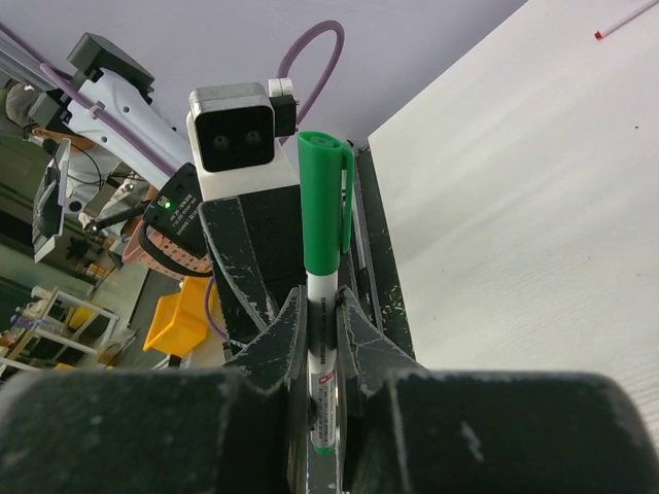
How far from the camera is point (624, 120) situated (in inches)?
15.38

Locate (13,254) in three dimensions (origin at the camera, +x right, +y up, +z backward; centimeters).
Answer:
(-362.0, -7.3, -456.2)

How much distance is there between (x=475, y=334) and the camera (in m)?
0.39

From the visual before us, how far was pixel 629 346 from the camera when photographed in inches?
11.54

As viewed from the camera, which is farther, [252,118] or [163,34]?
[163,34]

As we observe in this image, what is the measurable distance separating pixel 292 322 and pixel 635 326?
1.010ft

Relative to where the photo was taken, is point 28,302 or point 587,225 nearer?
point 587,225

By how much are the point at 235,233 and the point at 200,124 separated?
59 mm

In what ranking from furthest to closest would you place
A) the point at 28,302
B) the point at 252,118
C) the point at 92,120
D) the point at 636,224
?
1. the point at 28,302
2. the point at 92,120
3. the point at 636,224
4. the point at 252,118

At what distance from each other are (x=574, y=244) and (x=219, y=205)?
12.65 inches

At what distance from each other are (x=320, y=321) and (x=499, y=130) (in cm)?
49.4

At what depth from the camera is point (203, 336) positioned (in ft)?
2.68

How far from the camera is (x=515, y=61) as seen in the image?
56.4 centimetres

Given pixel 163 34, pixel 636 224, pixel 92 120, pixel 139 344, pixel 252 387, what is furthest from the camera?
pixel 139 344

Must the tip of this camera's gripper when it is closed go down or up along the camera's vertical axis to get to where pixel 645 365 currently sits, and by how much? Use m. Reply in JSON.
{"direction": "down", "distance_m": 0.066}

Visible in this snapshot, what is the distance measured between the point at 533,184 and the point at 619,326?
180mm

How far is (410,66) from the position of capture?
2.388ft

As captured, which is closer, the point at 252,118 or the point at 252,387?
the point at 252,387

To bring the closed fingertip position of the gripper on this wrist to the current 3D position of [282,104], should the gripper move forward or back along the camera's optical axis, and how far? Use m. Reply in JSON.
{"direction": "forward", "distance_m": 0.066}

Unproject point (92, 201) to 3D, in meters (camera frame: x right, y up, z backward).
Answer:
(-0.515, 0.102, -0.865)

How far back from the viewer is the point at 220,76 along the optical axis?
729mm

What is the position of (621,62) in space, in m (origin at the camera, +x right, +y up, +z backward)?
(0.315, 0.201, -0.430)

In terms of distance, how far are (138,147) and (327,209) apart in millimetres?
314

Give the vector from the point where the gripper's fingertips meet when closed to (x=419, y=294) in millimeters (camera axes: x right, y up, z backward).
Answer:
(107, -37, -320)

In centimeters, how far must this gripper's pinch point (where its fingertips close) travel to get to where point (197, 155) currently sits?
12.5

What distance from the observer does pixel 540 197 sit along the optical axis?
0.42 meters

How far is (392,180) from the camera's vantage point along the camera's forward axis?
2.078 ft
